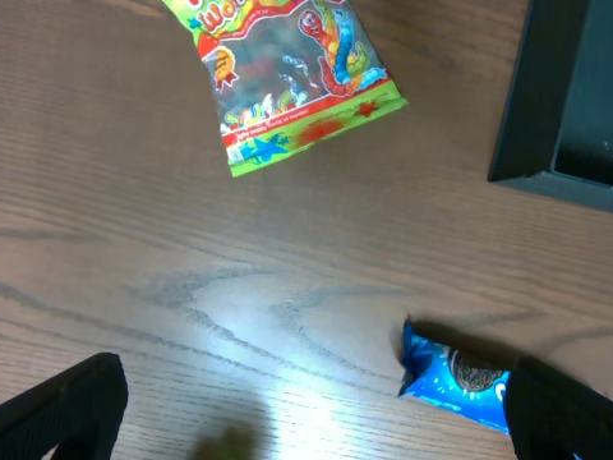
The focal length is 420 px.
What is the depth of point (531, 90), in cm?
29.7
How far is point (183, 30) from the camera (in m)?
0.325
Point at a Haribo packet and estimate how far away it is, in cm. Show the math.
Position in the image: (302, 78)
Endpoints: (213, 84), (361, 26)
Size in pixels = √((361 - 213)² + (84 - 26)²) = 159 px
True size ≈ 11.7 cm
Depth = focal length · true size / size in pixels = 420 · 11.7 / 159 = 30.9 cm
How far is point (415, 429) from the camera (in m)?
0.341
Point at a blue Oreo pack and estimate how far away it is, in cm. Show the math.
Position in the image: (452, 381)
Endpoints: (445, 408), (465, 354)
Size in pixels = √((465 - 445)² + (408 - 354)²) = 58 px
True size ≈ 4.2 cm
Depth = focal length · true size / size in pixels = 420 · 4.2 / 58 = 30.4 cm
